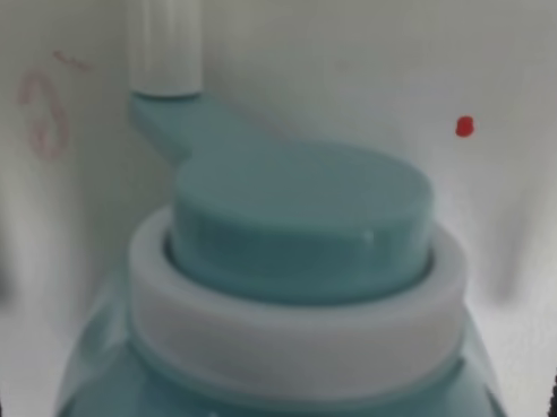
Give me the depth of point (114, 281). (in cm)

~14 centimeters.

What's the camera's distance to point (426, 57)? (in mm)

~128 millimeters.

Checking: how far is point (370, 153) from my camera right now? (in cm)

~13 centimeters.

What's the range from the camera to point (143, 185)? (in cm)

~13 centimeters.

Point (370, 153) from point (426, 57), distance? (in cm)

~2 centimeters.

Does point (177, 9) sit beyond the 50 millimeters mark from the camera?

Yes.

